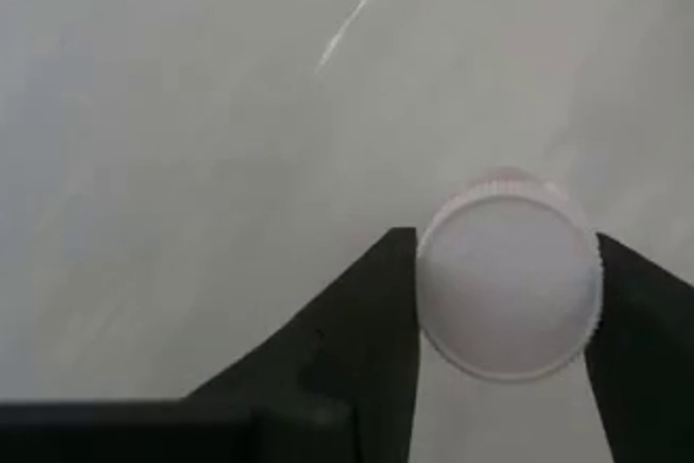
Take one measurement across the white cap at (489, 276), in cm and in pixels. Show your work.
Actual size ~ 2.5 cm
Endpoints: (417, 276), (601, 276)
Size in pixels = 601 - 417 = 184 px
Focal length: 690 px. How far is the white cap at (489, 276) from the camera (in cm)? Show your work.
Depth = focal length * actual size / size in pixels = 690 * 2.5 / 184 = 9.4 cm
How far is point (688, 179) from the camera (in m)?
0.20
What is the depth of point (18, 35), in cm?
18.1
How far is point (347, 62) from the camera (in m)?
0.19
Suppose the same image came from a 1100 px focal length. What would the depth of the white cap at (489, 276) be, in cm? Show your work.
Depth = focal length * actual size / size in pixels = 1100 * 2.5 / 184 = 14.9 cm
